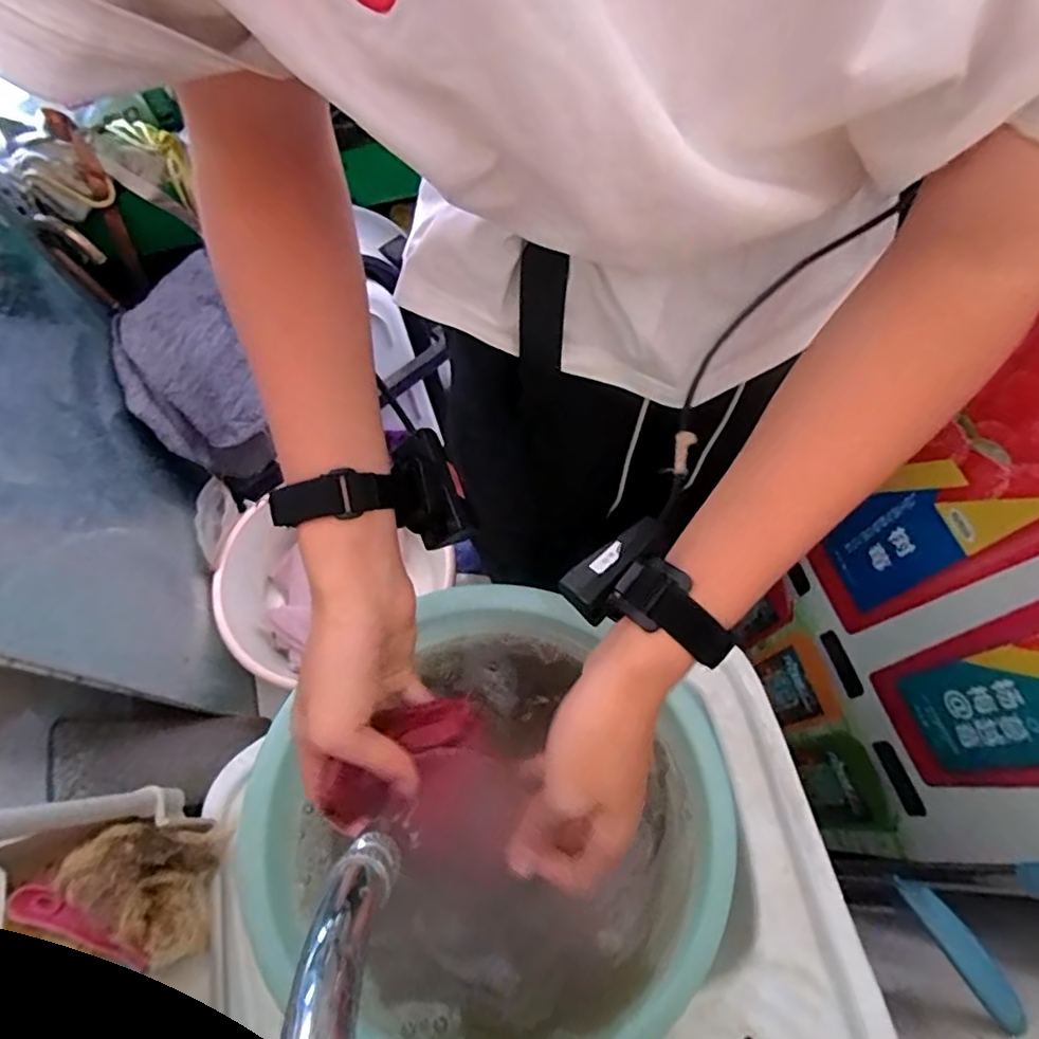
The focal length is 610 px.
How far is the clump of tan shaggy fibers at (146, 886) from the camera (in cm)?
45.2
